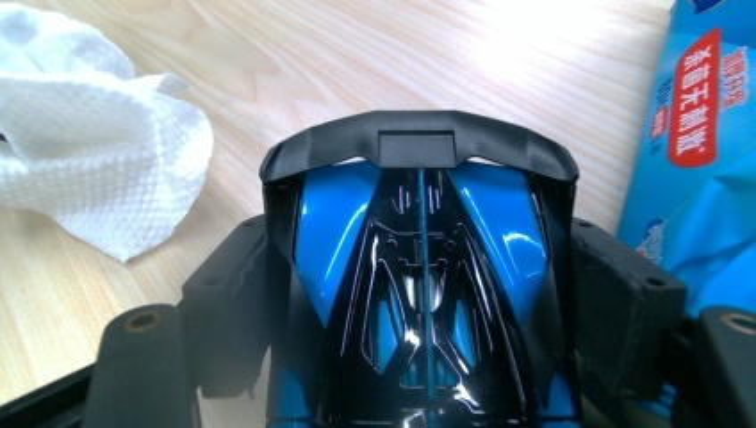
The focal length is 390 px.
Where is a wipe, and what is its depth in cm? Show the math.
Position in the image: (106, 147)
Endpoints: (45, 213), (121, 52)
Size in pixels = √((121 - 45)² + (213 - 52)²) = 178 px
Real size ≈ 6.8 cm
Distance = focal length · real size / size in pixels = 390 · 6.8 / 178 = 14.9 cm
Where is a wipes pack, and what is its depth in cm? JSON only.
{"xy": [689, 216], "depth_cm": 8.5}
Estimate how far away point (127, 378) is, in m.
0.051
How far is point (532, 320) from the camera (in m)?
0.073
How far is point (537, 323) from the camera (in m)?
0.073
